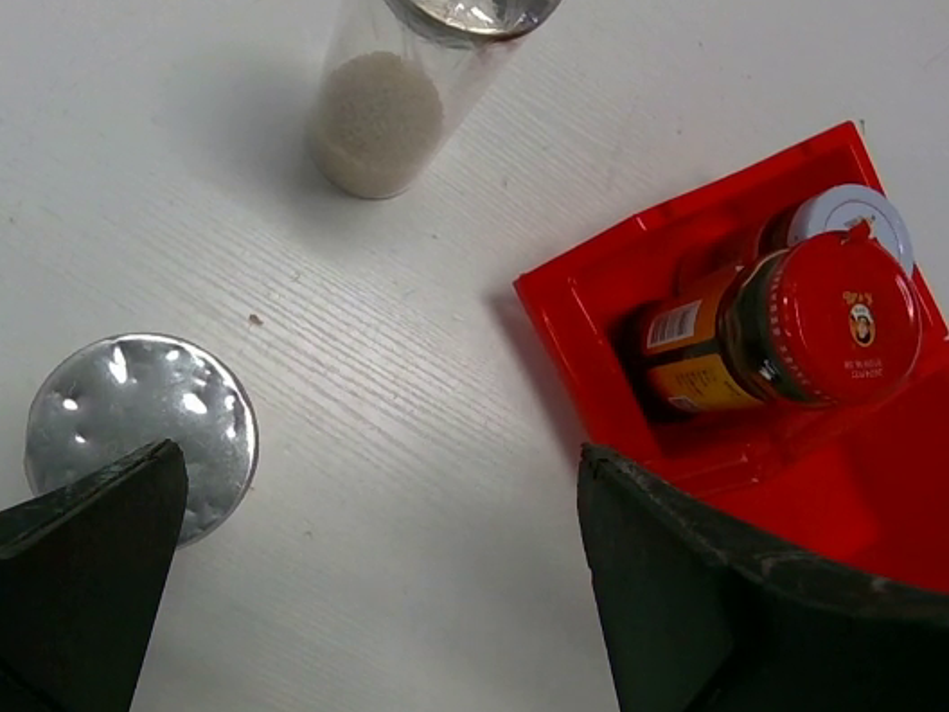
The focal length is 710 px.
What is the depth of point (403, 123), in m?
0.278
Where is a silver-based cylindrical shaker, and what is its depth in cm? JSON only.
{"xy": [435, 11], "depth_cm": 21.0}
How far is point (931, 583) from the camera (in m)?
0.356
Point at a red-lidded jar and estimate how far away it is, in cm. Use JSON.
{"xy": [815, 326], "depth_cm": 25.1}
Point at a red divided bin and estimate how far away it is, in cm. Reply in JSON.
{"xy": [878, 488], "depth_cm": 41.1}
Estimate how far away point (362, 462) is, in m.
0.342
